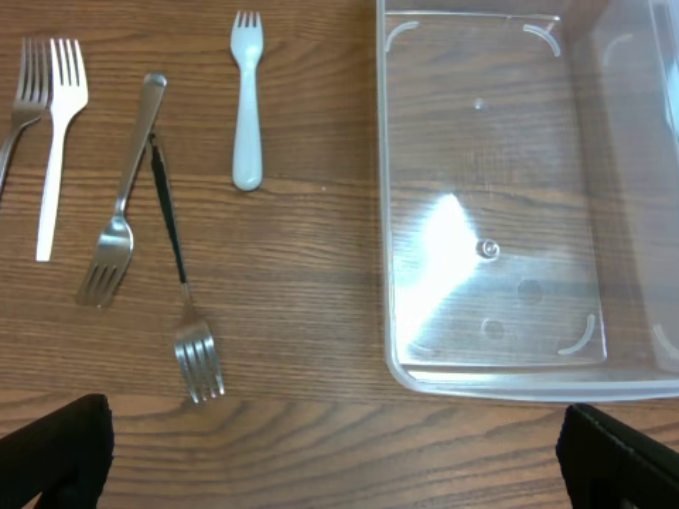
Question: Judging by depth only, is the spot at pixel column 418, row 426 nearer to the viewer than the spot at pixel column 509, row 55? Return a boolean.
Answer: true

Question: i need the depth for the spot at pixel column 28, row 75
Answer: 35.6 cm

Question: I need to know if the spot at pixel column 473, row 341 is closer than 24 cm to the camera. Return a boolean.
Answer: false

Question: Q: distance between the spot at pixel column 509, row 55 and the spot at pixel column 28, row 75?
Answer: 38.7 cm

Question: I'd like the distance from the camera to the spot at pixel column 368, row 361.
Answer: 31.7 cm

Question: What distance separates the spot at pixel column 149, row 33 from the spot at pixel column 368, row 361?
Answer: 31.3 cm

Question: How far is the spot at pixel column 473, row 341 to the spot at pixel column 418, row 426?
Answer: 7.0 cm

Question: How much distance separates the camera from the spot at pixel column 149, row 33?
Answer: 37.2 cm

